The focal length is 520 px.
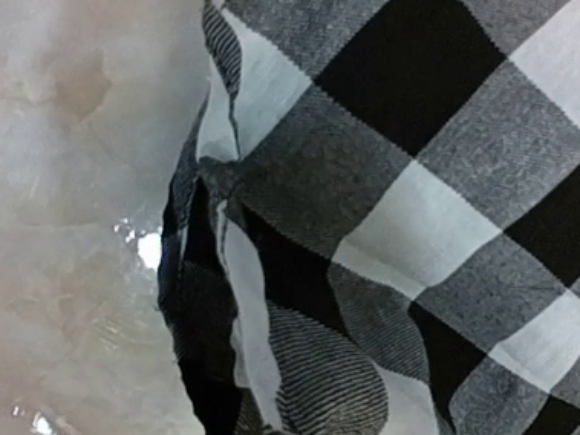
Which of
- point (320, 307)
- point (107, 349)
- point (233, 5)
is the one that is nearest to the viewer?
point (233, 5)

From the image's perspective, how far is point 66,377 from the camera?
185mm

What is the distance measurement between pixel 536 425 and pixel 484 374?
0.045 meters

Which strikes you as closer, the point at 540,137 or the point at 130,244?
the point at 540,137

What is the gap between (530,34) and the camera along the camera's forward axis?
13.0cm

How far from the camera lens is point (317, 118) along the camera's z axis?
141 mm

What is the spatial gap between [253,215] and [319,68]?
0.151 ft

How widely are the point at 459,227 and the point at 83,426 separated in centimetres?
16.8

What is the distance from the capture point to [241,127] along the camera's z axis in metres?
0.140

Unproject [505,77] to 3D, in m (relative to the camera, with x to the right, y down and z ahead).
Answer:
(0.061, -0.039, 0.135)

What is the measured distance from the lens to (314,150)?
0.145 metres

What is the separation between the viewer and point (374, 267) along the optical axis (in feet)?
0.518

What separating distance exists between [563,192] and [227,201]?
10.3 centimetres

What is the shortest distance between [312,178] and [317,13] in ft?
0.152

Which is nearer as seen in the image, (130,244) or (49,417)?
(130,244)

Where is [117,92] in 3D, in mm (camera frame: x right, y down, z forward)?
(-51, -36, 144)

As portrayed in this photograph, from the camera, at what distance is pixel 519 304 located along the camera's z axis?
0.164 meters

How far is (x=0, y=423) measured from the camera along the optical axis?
0.195m

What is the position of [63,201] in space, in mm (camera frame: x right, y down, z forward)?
(-72, -5, 156)

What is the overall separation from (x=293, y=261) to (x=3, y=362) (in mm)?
127

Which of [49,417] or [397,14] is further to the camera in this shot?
[49,417]

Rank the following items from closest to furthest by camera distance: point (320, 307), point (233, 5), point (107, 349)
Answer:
point (233, 5) < point (320, 307) < point (107, 349)

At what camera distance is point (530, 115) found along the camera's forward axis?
0.138 m
